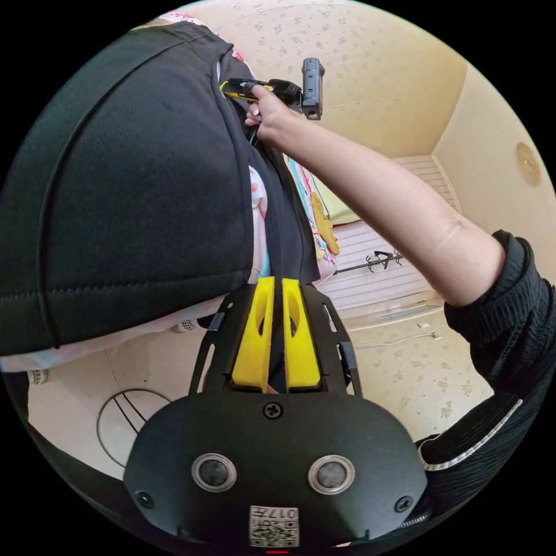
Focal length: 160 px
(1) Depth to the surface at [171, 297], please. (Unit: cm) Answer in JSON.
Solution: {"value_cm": 8.1}
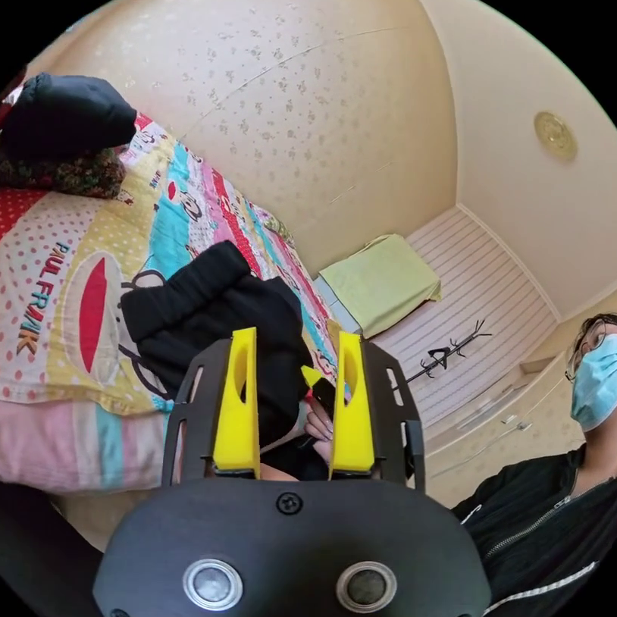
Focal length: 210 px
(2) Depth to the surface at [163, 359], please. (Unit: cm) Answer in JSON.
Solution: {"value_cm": 21.6}
